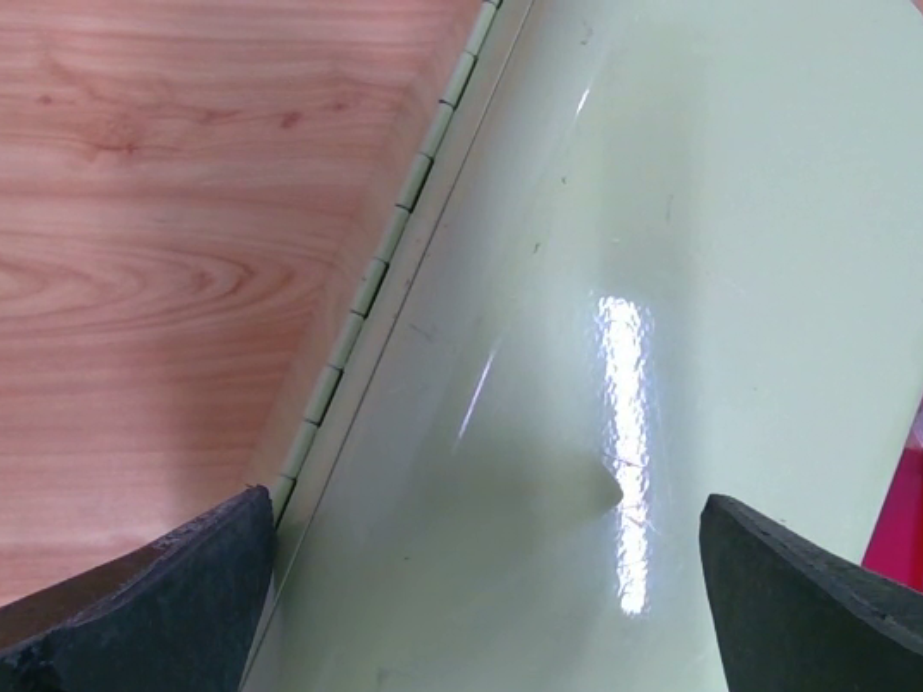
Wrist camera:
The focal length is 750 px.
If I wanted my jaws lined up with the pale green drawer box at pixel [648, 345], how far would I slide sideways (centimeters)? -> 3.4 cm to the right.
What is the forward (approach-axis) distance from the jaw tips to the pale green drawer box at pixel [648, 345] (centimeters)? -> ~3.1 cm.
